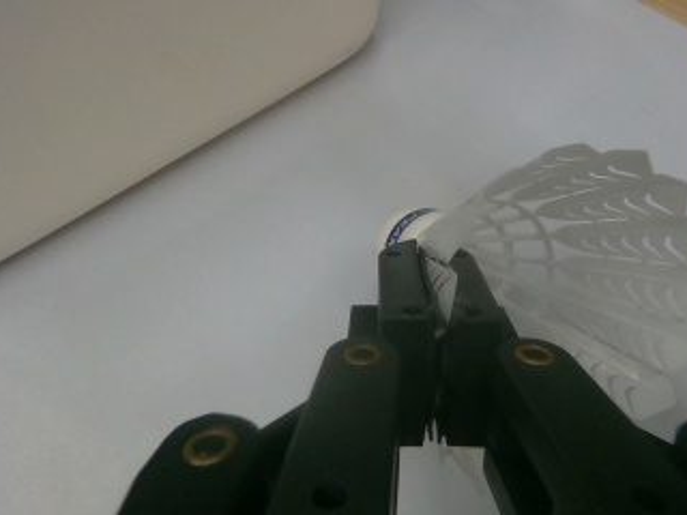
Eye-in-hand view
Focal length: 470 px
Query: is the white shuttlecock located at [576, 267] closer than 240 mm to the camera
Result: Yes.
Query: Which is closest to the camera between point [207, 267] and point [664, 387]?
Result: Point [664, 387].
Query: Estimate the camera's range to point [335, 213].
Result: Approx. 186 mm.
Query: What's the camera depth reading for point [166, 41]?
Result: Approx. 158 mm.
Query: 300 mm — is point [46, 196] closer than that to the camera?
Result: Yes.
